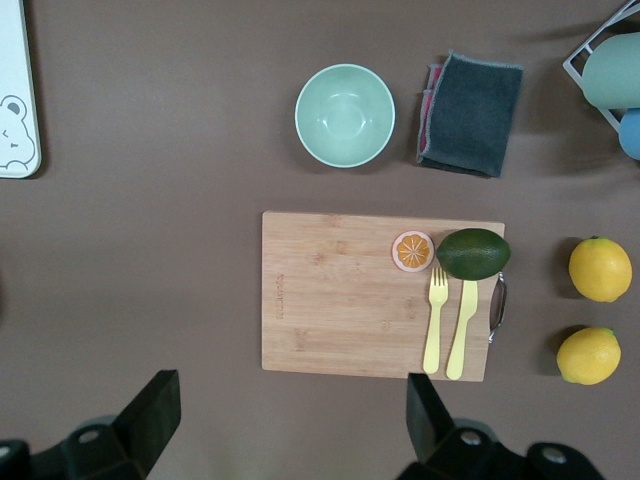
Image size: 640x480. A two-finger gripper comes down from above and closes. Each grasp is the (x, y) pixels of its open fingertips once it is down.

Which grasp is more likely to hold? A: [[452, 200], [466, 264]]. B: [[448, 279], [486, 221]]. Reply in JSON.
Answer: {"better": "B", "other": "finger_hits_object"}

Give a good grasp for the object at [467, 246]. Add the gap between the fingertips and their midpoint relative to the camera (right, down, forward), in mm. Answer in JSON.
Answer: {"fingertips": [[458, 221], [477, 283]], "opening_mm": 87, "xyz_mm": [188, 14, 498]}

